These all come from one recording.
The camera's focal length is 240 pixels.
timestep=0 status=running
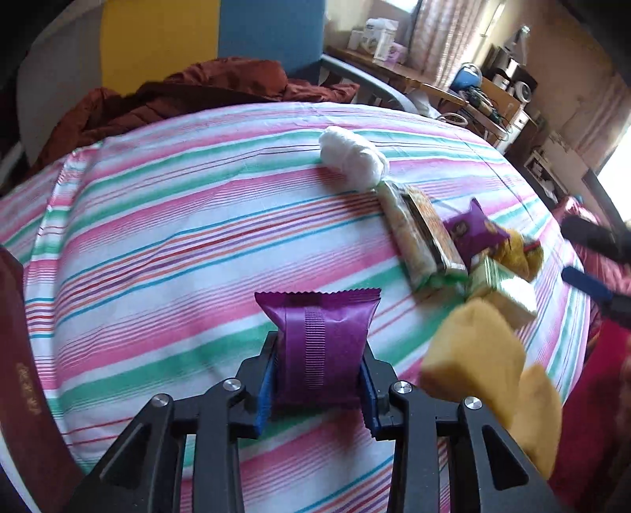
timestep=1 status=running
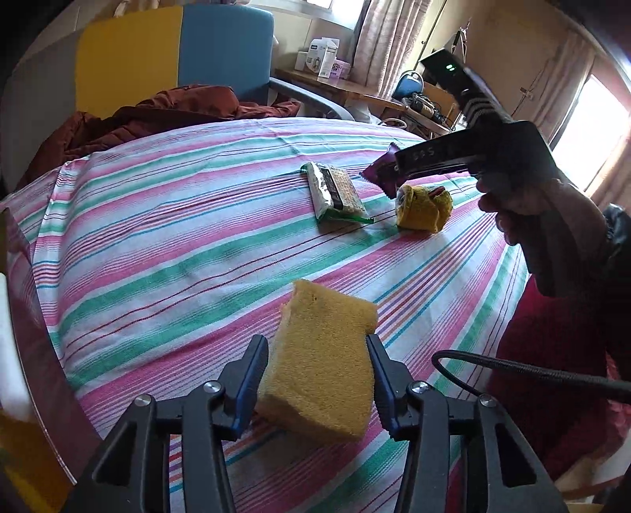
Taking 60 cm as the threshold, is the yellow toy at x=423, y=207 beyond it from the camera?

No.

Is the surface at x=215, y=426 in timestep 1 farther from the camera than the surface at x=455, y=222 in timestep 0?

No.

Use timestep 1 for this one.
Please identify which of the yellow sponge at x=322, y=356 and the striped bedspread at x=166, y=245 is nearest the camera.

The yellow sponge.

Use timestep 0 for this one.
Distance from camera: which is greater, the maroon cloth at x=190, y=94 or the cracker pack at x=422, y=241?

The maroon cloth.

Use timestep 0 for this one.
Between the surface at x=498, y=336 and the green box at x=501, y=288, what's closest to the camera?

The surface at x=498, y=336.

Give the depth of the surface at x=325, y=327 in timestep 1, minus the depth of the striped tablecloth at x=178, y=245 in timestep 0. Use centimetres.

-2.5 cm.

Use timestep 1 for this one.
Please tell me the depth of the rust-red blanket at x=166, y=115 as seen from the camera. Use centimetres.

Around 32.2 cm.

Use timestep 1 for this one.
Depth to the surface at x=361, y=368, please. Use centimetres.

Around 10.1 cm.

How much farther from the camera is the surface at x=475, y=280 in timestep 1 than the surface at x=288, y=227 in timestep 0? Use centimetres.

7.2 cm.

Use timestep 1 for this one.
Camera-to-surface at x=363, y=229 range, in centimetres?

Around 24.0 cm.

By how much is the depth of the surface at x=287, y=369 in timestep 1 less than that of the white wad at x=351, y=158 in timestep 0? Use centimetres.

9.3 cm.

